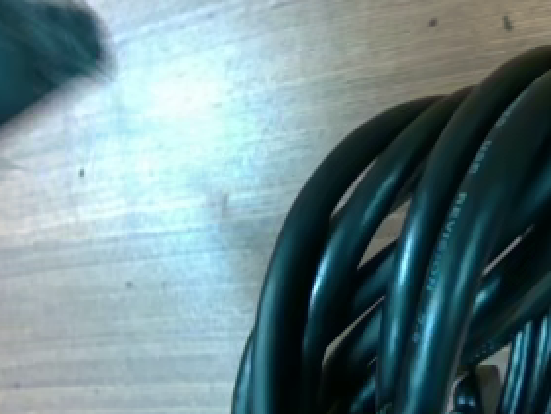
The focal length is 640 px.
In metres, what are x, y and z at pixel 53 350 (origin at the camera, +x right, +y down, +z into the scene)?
(-0.121, 0.081, 0.387)

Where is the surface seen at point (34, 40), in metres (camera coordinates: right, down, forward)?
(-0.051, -0.036, 0.152)

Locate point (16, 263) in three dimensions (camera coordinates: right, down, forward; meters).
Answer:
(-0.146, 0.033, 0.405)

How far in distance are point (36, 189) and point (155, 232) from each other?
0.09 metres

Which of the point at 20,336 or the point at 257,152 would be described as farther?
the point at 20,336

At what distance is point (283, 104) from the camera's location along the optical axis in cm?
31.1

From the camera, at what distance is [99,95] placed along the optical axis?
37.3 cm

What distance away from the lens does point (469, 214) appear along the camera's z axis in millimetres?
73

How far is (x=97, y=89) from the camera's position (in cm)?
37.4

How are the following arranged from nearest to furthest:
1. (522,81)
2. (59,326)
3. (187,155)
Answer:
(522,81) < (187,155) < (59,326)

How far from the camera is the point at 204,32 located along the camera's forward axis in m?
0.34

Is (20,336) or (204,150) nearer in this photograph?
(204,150)

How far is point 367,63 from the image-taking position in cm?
28.8

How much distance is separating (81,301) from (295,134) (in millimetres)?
160

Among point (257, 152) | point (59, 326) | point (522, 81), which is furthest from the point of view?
point (59, 326)

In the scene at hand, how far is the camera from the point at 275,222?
0.31 metres

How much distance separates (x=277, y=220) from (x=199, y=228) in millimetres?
46

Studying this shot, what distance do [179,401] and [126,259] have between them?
0.261 ft

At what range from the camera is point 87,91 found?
0.38m

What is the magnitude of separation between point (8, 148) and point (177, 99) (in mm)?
124

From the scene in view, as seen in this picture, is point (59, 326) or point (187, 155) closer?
point (187, 155)

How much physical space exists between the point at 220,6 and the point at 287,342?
27.2cm

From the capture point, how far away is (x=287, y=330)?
0.09m
